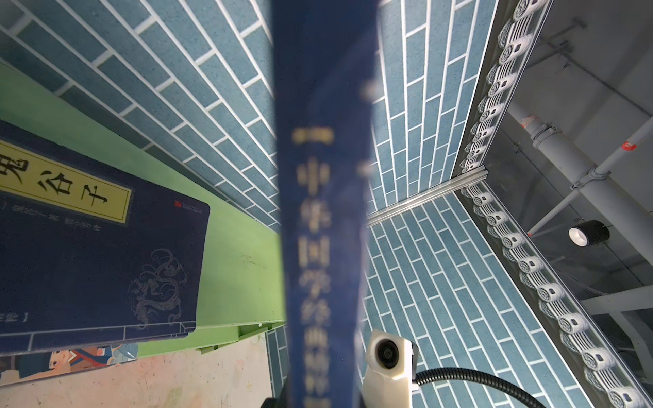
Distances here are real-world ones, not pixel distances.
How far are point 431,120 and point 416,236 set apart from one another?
39.9cm

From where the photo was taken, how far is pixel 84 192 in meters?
0.169

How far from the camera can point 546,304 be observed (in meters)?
0.638

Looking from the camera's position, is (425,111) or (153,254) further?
(425,111)

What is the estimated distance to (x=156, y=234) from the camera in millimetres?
208

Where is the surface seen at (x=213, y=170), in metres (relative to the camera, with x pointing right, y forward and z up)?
(-0.244, 0.537, 0.114)

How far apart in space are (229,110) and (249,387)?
0.703m

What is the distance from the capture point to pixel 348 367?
0.065m

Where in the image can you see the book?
[322, 212]

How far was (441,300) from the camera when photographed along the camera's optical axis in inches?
29.03

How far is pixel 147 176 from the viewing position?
26.7 cm

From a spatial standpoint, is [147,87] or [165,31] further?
[147,87]

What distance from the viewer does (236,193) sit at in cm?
62.0

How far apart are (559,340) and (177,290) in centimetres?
89.5

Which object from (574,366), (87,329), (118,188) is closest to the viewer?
(87,329)

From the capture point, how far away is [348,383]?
65 millimetres

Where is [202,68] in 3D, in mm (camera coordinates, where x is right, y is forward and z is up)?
(-183, 365, 230)
